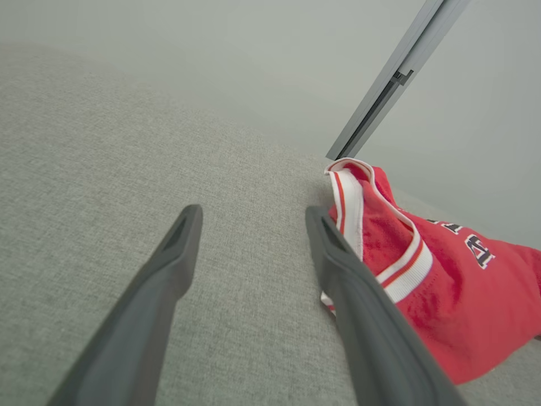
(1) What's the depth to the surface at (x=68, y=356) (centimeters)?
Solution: 11.4 cm
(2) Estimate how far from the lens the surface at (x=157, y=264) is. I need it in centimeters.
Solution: 7.6 cm
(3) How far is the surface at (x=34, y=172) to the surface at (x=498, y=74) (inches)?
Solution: 31.9 in
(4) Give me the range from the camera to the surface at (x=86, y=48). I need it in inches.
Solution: 22.7 in
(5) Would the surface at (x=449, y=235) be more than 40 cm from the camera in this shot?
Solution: no
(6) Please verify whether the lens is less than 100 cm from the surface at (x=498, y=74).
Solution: yes
